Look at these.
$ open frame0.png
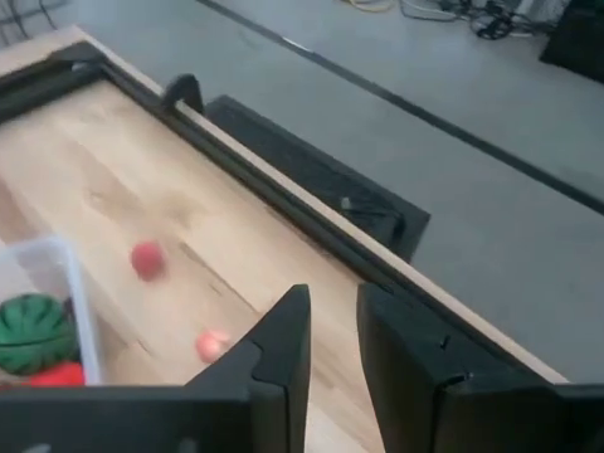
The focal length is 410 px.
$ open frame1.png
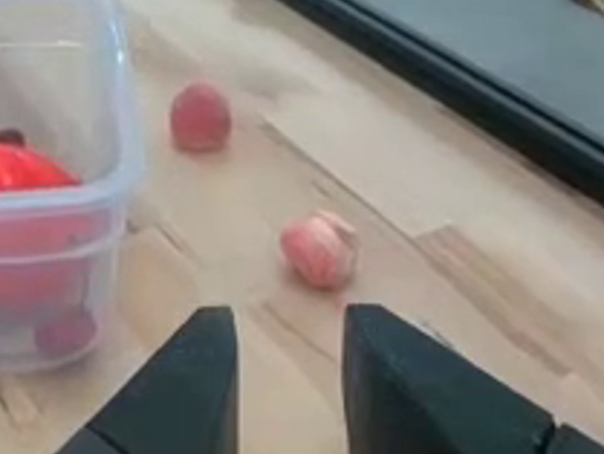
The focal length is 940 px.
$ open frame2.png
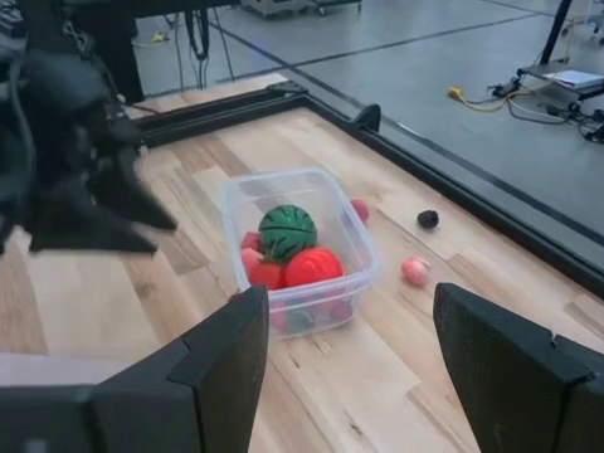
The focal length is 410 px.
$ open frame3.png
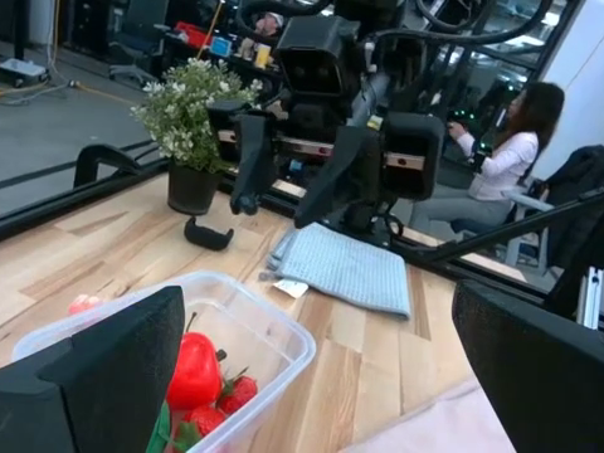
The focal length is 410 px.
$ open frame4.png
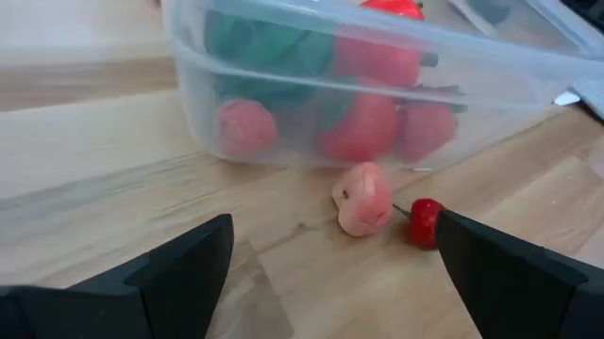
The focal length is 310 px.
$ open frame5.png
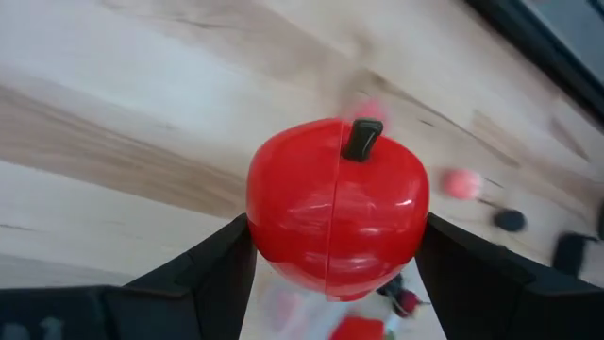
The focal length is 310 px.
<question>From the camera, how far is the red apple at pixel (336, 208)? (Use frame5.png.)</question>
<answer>7.9 cm or so.</answer>
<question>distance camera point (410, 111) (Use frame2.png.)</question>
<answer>277.4 cm, roughly.</answer>
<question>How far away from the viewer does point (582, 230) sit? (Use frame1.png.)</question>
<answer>Close to 43.2 cm.</answer>
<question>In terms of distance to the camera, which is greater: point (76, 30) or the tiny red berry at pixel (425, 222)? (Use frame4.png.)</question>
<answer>That's point (76, 30).</answer>
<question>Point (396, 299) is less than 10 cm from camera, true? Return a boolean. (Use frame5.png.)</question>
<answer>false</answer>
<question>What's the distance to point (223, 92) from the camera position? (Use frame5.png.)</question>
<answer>17.9 cm or so.</answer>
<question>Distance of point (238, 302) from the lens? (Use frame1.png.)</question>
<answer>Looks like 36.9 cm.</answer>
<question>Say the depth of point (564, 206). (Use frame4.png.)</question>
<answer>I'd say 20.2 cm.</answer>
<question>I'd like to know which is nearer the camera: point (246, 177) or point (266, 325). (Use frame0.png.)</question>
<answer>Point (266, 325) is nearer the lens.</answer>
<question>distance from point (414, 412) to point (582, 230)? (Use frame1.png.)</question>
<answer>Straight line: 37.0 cm.</answer>
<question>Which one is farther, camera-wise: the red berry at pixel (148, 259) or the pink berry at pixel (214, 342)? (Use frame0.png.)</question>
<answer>The red berry, I'd say.</answer>
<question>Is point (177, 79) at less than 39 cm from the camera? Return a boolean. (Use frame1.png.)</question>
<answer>false</answer>
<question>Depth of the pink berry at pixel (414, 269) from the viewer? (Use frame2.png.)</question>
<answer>Looks like 42.7 cm.</answer>
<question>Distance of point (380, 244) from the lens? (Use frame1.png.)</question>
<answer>About 41.1 cm.</answer>
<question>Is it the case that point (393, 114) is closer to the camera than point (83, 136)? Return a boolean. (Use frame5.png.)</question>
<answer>false</answer>
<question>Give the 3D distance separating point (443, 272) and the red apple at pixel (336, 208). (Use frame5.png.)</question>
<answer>It's about 3.6 cm.</answer>
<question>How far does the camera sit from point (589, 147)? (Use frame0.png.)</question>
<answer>Approximately 187.5 cm.</answer>
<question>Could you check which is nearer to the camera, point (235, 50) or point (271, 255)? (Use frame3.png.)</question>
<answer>Point (271, 255) is the nearer one.</answer>
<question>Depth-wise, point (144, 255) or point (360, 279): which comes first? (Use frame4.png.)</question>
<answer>Closer: point (144, 255)</answer>
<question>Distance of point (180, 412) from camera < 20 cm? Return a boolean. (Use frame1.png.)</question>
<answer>true</answer>
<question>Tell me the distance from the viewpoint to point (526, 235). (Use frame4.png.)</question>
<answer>17.4 cm or so.</answer>
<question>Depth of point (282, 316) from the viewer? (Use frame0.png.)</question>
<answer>Point (282, 316) sits about 8.5 cm away.</answer>
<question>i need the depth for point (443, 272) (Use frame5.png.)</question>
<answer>8.4 cm.</answer>
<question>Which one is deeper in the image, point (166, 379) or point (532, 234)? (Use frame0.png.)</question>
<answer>Probably point (532, 234).</answer>
